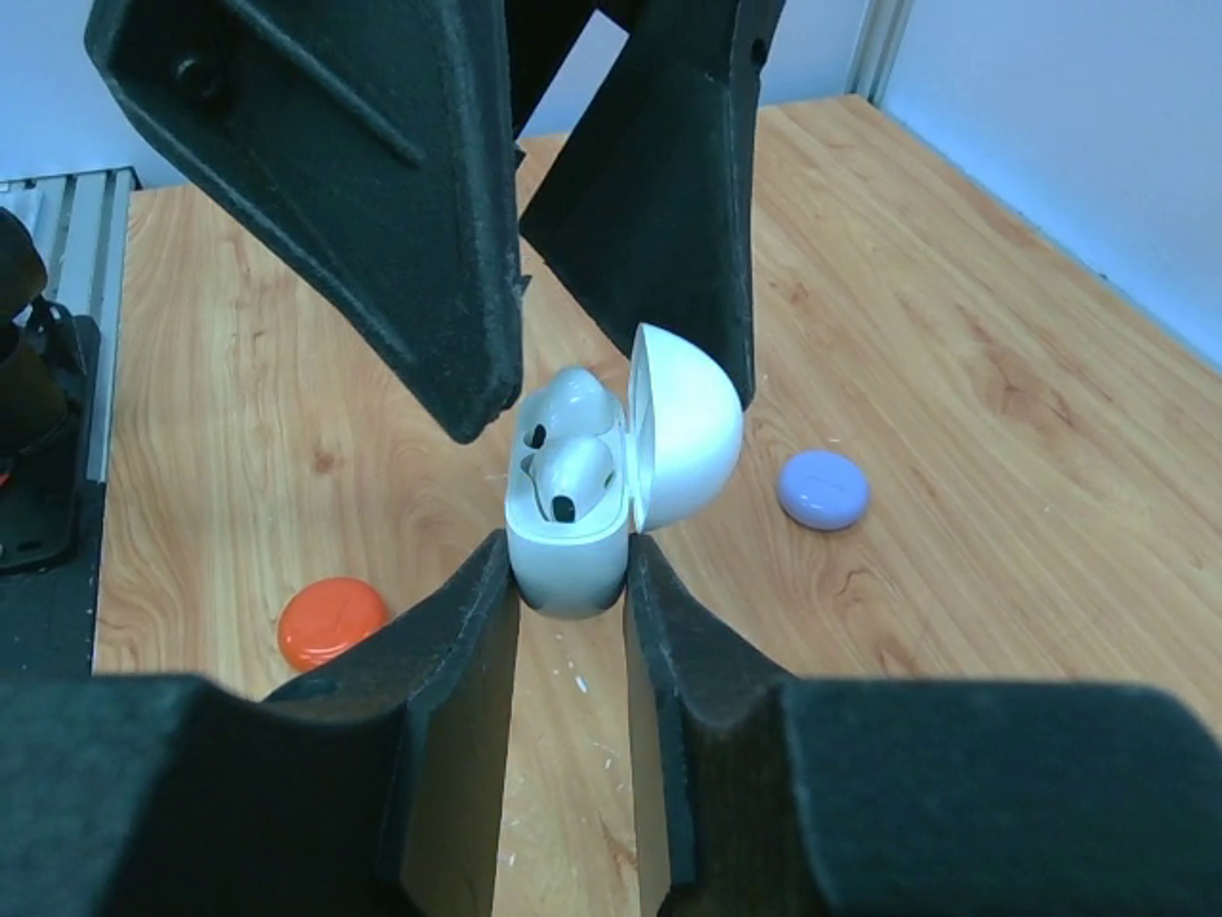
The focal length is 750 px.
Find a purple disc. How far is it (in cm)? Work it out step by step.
Pixel: (825, 488)
Endpoints: (779, 490), (867, 490)
Apparent size = 867 - 779 = 88 px
Actual size ~ 4.8 cm
Depth = focal length * actual size / apparent size = 750 * 4.8 / 88 = 40.9 cm
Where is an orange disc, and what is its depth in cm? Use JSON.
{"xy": [337, 612], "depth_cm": 34.2}
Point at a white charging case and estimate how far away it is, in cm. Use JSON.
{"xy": [676, 444], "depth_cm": 11.4}
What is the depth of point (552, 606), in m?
0.123
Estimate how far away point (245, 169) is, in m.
0.111
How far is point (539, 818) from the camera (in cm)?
30.7
